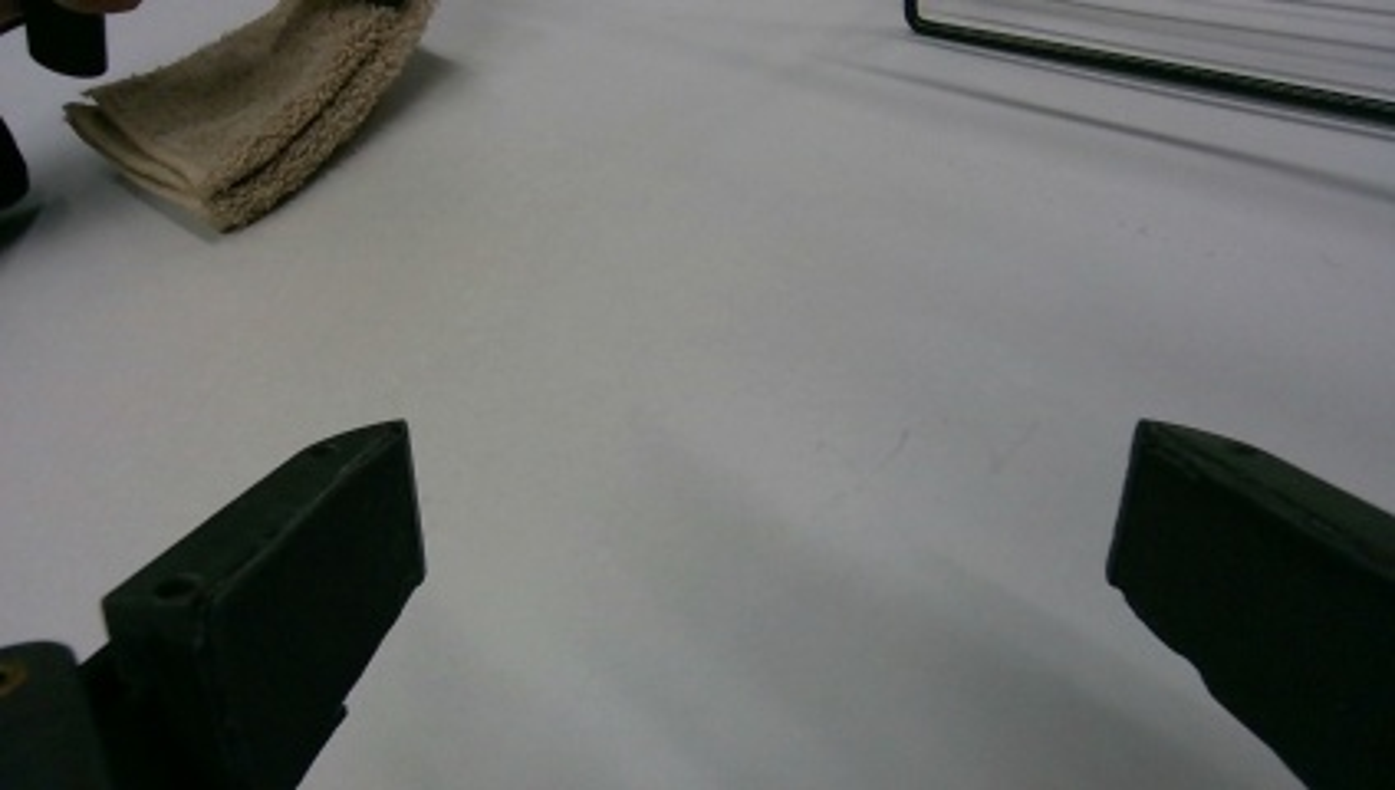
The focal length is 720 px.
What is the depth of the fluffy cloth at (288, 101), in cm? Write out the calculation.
Actual span ~ 12.5 cm
Edge pixels: (128, 177), (420, 39)
Span in pixels = sqrt((420 - 128)**2 + (177 - 39)**2) = 323 px
Distance = focal length * actual span / span in pixels = 720 * 12.5 / 323 = 27.9 cm
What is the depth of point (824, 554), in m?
0.138
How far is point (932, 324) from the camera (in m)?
0.166
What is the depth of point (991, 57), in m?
0.223
